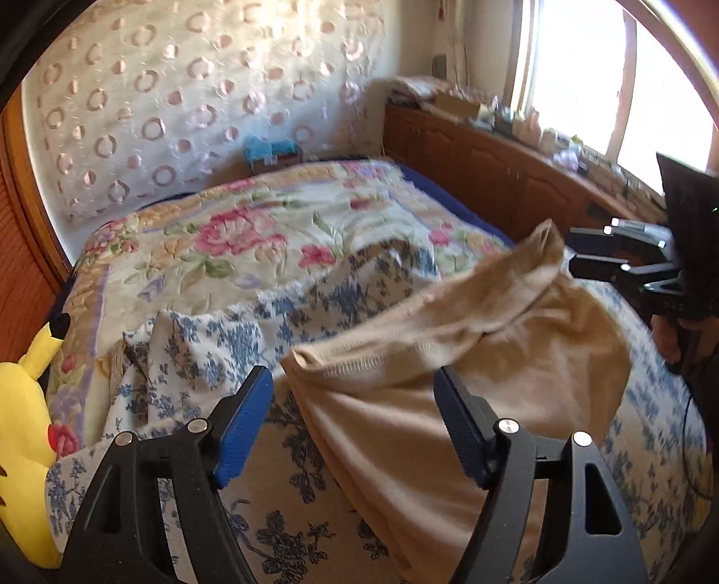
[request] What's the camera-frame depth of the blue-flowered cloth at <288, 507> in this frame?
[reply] 11.5 cm
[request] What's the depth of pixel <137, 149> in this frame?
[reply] 102.6 cm
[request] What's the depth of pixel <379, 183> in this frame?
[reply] 102.9 cm
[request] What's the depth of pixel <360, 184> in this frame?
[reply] 100.7 cm
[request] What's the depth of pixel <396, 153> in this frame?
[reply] 175.2 cm
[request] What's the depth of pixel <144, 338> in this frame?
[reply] 38.6 cm
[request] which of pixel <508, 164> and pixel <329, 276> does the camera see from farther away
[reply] pixel <508, 164>
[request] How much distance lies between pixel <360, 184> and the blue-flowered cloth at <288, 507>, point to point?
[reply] 105.8 cm
